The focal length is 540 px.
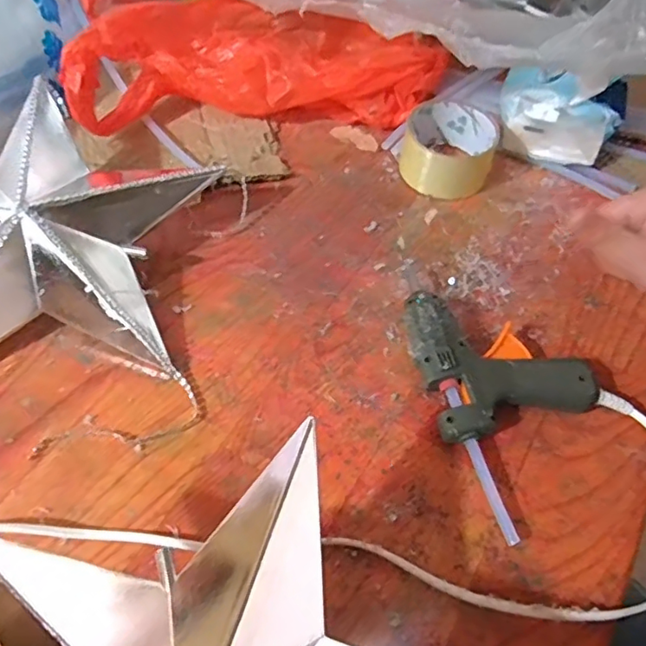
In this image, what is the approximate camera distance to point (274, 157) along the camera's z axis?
1.628 ft

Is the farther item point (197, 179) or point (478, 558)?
point (197, 179)

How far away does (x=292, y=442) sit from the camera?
0.885 feet

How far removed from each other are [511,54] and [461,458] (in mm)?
305

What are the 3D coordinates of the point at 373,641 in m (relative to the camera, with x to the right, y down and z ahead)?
(0.028, 0.175, 0.290)

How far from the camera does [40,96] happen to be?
440 mm

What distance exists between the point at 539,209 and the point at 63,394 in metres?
0.407

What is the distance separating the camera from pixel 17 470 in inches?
13.44

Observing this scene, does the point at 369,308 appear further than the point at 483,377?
Yes

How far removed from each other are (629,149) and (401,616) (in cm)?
47.0

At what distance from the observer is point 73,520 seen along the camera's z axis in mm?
323

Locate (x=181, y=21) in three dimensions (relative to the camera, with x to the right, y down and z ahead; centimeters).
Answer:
(-12.8, -27.6, 51.2)

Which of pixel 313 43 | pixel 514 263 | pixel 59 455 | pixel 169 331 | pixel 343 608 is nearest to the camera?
pixel 343 608

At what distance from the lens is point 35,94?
439 mm

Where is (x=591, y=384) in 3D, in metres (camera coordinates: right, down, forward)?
(0.180, 0.041, 0.351)

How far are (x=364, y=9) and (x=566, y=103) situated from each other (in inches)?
7.55

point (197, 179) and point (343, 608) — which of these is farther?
point (197, 179)

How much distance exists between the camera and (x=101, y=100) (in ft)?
1.770

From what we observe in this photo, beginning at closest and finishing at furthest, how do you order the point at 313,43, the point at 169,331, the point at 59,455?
the point at 59,455
the point at 169,331
the point at 313,43

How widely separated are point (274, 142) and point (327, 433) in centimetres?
28.9

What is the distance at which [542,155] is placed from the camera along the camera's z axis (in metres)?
0.500

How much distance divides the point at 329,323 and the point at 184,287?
0.114 metres

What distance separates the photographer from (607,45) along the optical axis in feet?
1.265
